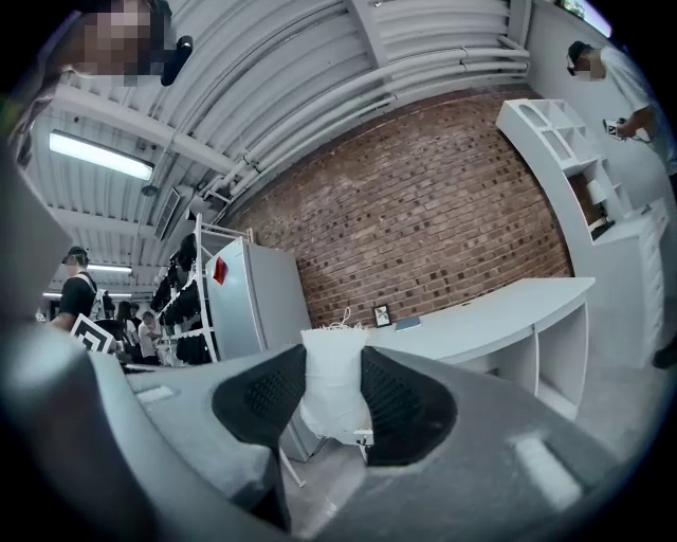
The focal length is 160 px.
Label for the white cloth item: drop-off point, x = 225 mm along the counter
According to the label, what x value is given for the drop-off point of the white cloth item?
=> 225 mm
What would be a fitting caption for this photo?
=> A robotic gripper holds a white cloth item in a busy room with a brick wall.
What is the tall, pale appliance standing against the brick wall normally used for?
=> It looks like a refrigerator, which is used to keep food and drinks cold.
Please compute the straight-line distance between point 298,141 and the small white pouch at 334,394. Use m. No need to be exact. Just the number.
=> 1.8
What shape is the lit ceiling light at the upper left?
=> A long, thin rectangle
